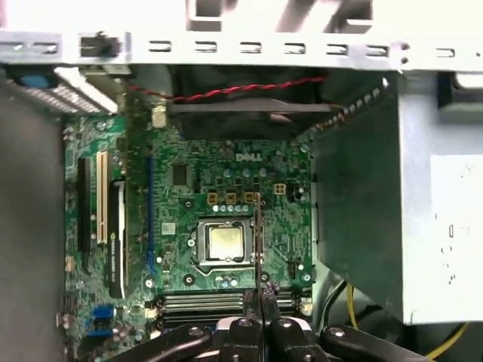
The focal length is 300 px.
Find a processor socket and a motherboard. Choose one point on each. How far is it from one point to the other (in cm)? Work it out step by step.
Processor socket: pixel (223, 239), depth ~ 29.5 cm
Motherboard: pixel (160, 209), depth ~ 29.7 cm
Gap across the image ~ 7.0 cm
Depth gap = 29.7 - 29.5 = 0.2 cm
Distance = sqrt(gap across the image**2 + depth gap**2) = sqrt(7.0**2 + 0.2**2) = 7.0 cm
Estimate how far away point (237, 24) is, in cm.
31.5
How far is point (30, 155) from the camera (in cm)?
24.6
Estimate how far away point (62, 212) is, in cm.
28.9
